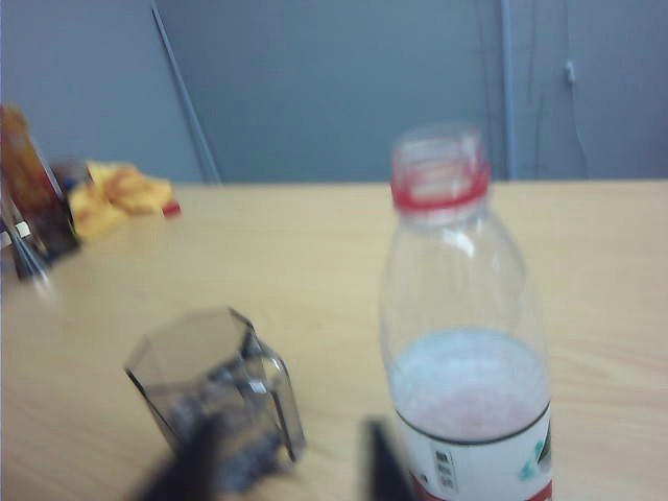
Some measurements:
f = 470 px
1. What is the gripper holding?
Nothing, it's empty.
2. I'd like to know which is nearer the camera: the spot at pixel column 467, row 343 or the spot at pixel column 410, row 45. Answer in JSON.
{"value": "spot at pixel column 467, row 343"}
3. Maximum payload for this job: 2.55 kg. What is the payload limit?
The payload limit is 2.55 kg.
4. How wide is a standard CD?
12 cm across
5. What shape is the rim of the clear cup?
The cup's rim is angular, like a polygon with several straight sides.
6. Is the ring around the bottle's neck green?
No, it's red.
